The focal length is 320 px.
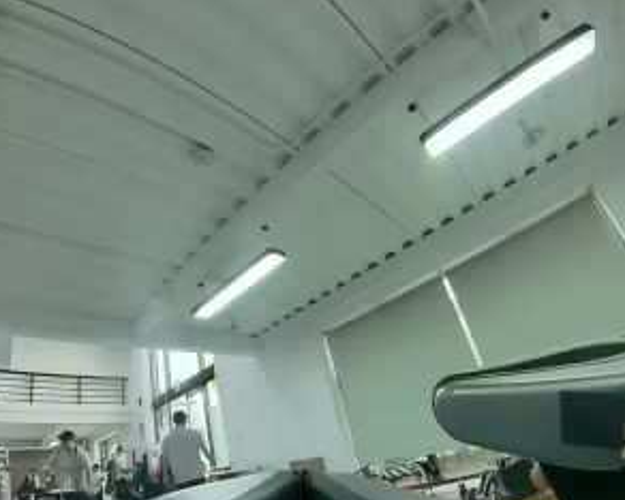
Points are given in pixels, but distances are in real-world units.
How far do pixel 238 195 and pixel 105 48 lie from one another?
4.538ft

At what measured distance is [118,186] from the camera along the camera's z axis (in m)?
2.110

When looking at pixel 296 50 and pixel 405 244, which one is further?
pixel 405 244

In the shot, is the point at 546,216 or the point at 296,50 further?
the point at 546,216

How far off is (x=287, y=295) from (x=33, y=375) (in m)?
4.567

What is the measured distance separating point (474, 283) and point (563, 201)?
52.94 inches

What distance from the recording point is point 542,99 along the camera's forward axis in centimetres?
240.0

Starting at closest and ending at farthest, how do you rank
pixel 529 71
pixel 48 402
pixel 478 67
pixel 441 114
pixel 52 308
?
pixel 529 71, pixel 478 67, pixel 441 114, pixel 52 308, pixel 48 402

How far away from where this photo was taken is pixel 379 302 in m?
4.077

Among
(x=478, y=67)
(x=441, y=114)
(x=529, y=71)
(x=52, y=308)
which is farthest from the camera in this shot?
(x=52, y=308)

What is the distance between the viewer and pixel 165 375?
5482 mm

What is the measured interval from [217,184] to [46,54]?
1.387m

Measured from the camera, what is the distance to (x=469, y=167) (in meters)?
2.952

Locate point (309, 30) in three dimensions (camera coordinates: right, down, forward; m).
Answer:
(-0.009, -1.203, 1.664)

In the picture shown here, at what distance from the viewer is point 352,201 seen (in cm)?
296.5

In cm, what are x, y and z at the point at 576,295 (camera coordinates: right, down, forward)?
(280.7, 37.4, 290.4)

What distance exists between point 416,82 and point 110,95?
5.738 feet

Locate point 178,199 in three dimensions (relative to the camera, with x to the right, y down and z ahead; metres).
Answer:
(-1.009, -0.405, 2.387)

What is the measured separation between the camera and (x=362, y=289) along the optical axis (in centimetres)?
418.8

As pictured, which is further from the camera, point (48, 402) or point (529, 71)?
point (48, 402)

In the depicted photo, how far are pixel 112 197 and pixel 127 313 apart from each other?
6.246ft

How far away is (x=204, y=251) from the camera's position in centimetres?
284.0

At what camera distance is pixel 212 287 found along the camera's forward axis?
11.566ft
